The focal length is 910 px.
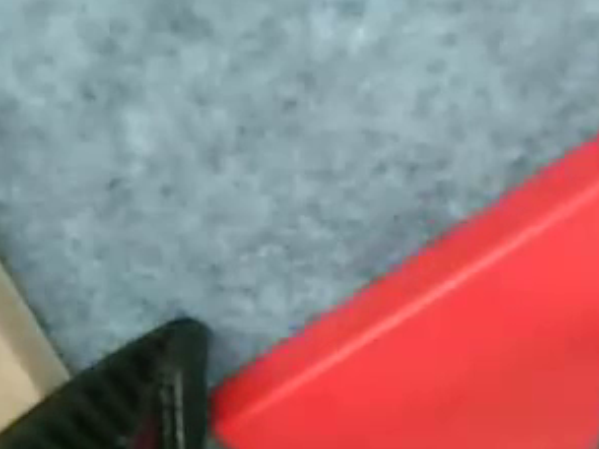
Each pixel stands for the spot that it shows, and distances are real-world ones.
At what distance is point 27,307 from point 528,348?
0.195 ft

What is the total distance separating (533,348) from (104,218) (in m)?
0.05

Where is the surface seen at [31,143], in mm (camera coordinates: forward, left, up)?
(100, 30, 9)

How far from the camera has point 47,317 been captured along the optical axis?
0.11 metres

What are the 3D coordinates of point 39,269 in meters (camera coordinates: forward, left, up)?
(0.109, 0.031, -0.005)

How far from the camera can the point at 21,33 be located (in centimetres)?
9.3

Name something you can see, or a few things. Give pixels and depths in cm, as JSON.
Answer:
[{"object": "red triangle", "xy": [486, 368], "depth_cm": 11.0}]

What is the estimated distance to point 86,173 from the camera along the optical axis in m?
0.10

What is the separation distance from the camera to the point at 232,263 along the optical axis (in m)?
0.11

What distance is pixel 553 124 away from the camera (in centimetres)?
10.4

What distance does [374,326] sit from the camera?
10.6 cm

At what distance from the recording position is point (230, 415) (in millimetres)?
112

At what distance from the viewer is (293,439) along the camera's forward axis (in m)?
0.11

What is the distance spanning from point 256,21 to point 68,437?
48mm
